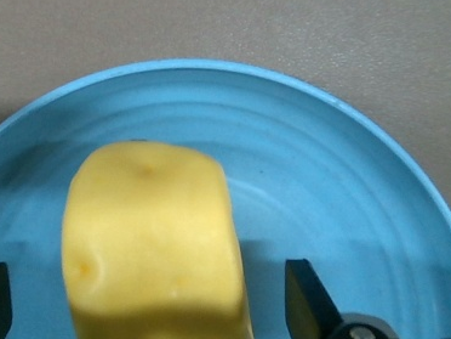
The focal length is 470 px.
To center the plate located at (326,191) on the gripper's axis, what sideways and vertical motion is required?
Just 2.5 in to the right and 1.1 in up.
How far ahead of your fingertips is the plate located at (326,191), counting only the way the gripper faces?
Roughly 0.3 in.
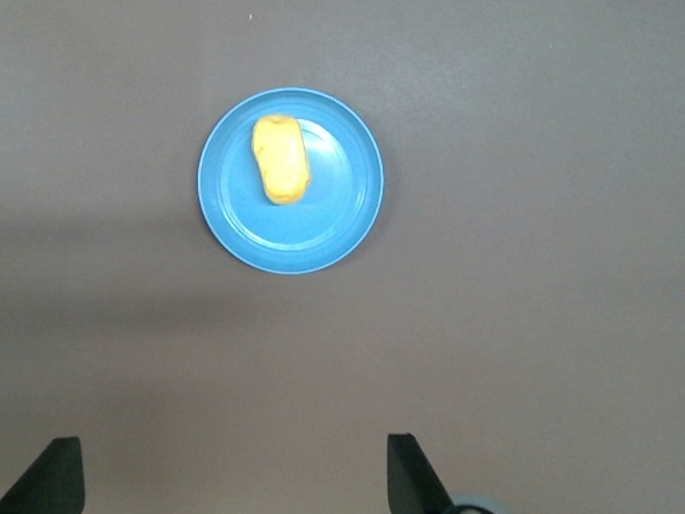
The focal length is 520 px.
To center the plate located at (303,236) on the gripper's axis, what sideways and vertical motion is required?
Just 2.1 in to the right and 1.3 in up.
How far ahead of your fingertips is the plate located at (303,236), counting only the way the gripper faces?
Roughly 16.6 in.
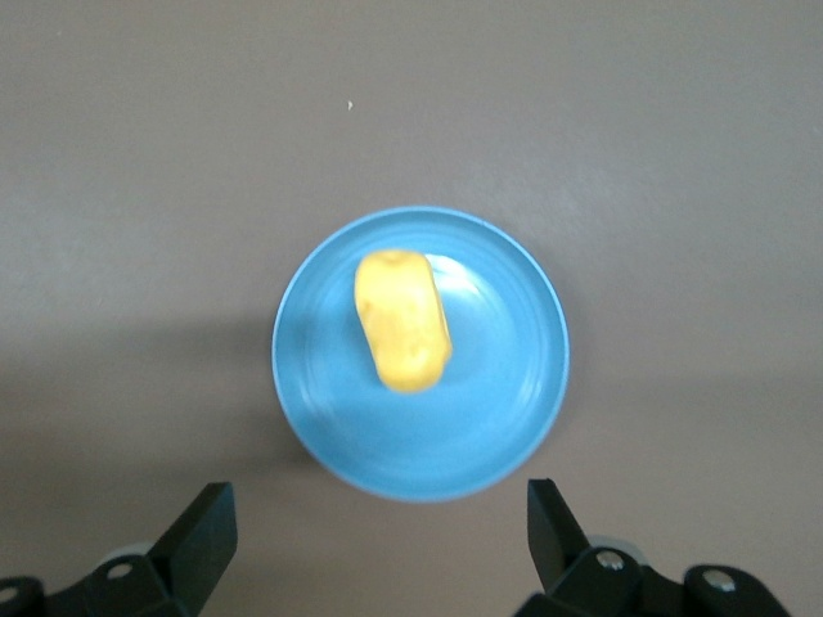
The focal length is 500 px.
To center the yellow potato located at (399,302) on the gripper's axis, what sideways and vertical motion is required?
Just 0.1 in to the right and 1.9 in up.
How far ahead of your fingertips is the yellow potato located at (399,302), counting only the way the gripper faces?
Roughly 5.6 in.
